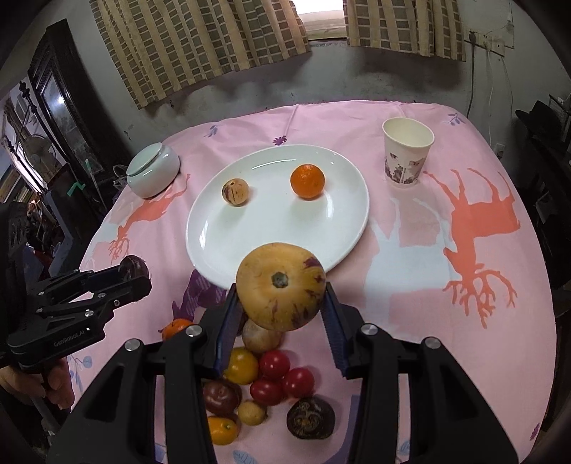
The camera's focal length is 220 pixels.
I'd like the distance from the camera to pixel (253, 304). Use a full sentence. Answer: From the lens, pixel (253, 304) is about 101 millimeters away.
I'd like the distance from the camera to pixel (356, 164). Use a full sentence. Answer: From the lens, pixel (356, 164) is about 328 millimeters away.
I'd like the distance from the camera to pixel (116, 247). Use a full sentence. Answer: From the lens, pixel (116, 247) is about 378 millimeters away.
